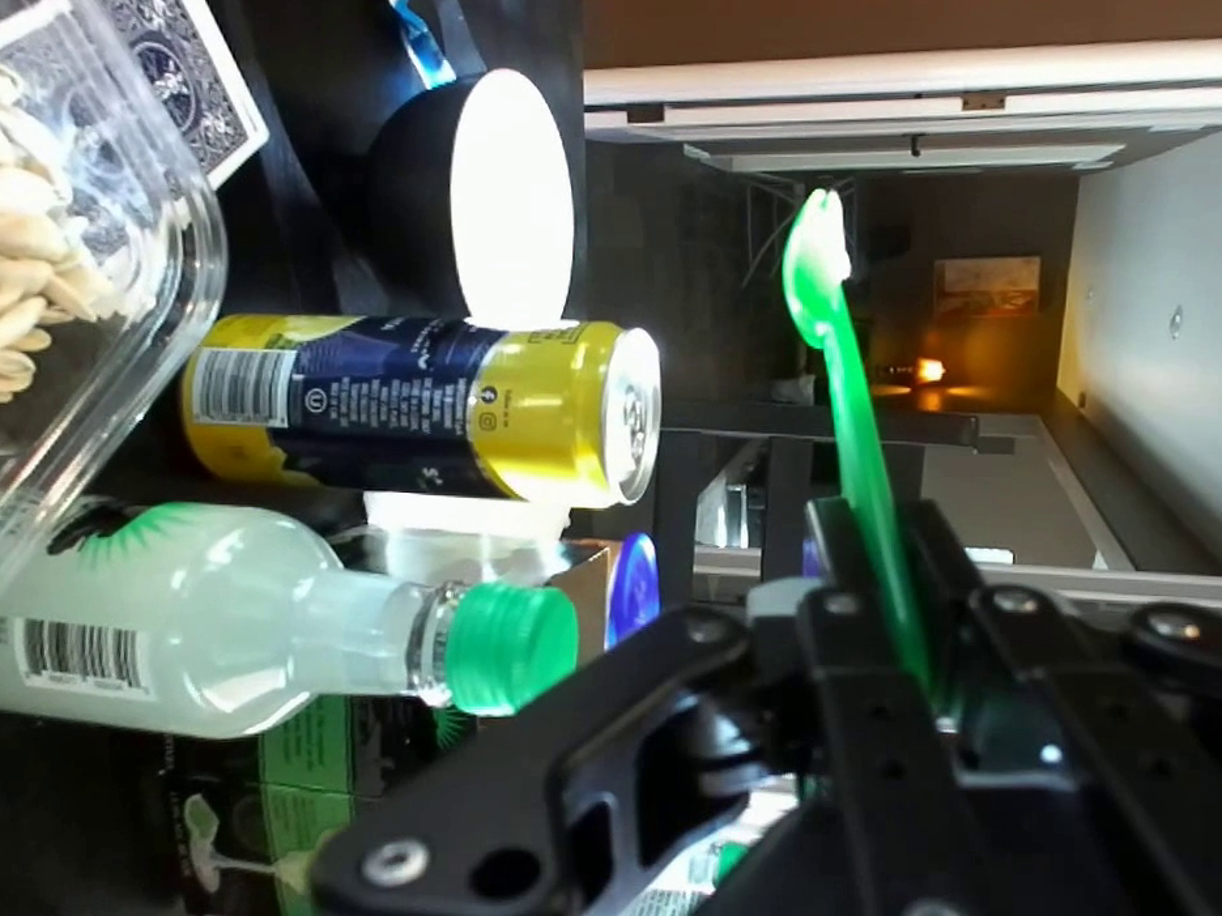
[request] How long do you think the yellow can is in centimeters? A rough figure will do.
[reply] about 15 centimeters
